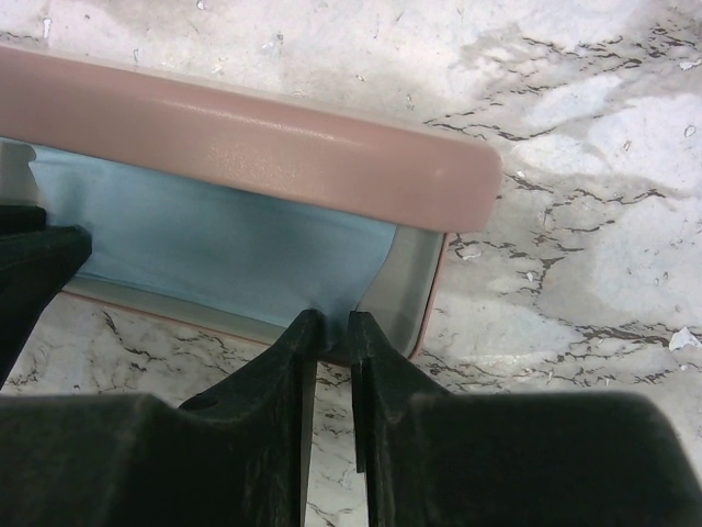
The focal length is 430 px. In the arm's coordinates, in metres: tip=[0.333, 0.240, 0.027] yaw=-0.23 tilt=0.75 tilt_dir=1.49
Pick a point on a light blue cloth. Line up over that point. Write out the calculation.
Light blue cloth: at (267, 258)
Spot straight below the gripper: (336, 313)
Offset right in the image ≈ -0.025 m
Offset up in the image ≈ 0.020 m
Image right, in the arm's axes = (cos(yaw), sin(yaw)) = (cos(-0.23), sin(-0.23)) = (0.974, -0.228)
Image up, in the arm's axes = (-sin(yaw), cos(yaw)) = (0.228, 0.974)
Move = offset right * image right + offset up * image up = -0.025 * (0.974, -0.228) + 0.020 * (0.228, 0.974) = (-0.020, 0.025) m
Target = tip + move = (0.333, 0.240) + (-0.020, 0.025) = (0.313, 0.265) m
Length of the move = sqrt((-0.020)^2 + 0.025^2) = 0.032 m
Lined up before moving (within 0.02 m)? 0.032 >= 0.02, so no
